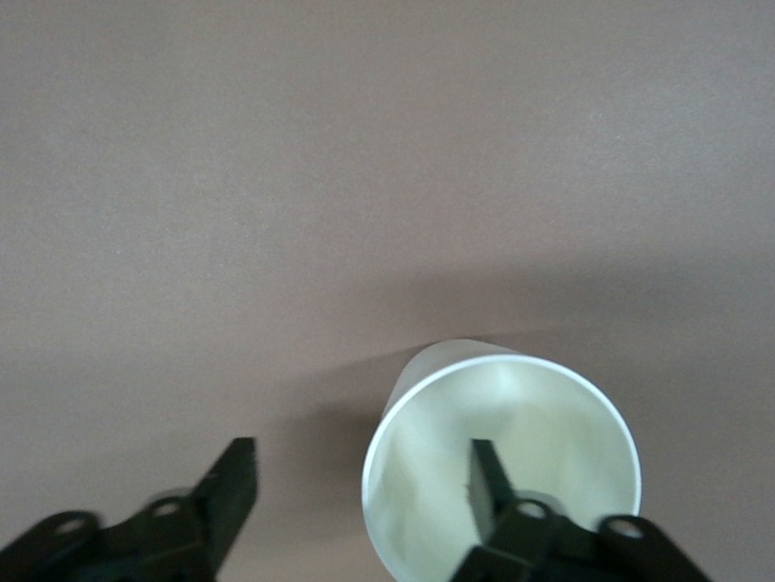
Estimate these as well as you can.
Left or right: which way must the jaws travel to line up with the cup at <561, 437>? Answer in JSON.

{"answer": "right"}

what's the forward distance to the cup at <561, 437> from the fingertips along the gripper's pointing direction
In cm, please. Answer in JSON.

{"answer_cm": 2.9}

